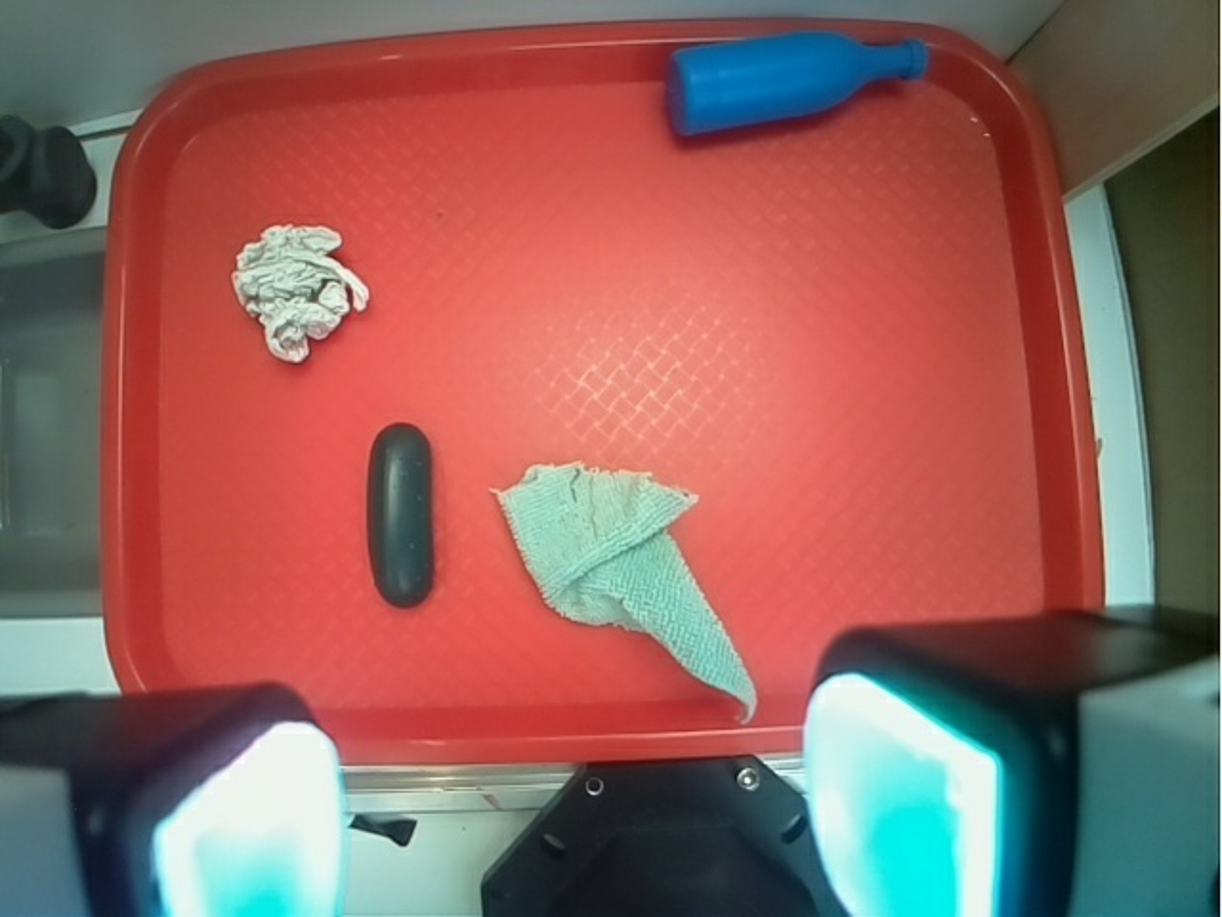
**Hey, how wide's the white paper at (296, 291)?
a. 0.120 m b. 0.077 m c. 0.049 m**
c

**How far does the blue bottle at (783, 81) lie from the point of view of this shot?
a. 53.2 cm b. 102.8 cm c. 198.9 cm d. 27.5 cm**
d

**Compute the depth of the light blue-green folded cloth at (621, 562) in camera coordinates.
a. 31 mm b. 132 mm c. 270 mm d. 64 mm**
c

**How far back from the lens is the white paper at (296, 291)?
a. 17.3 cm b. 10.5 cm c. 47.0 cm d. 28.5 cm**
d

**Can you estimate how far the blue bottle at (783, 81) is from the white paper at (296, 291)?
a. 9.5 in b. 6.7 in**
a

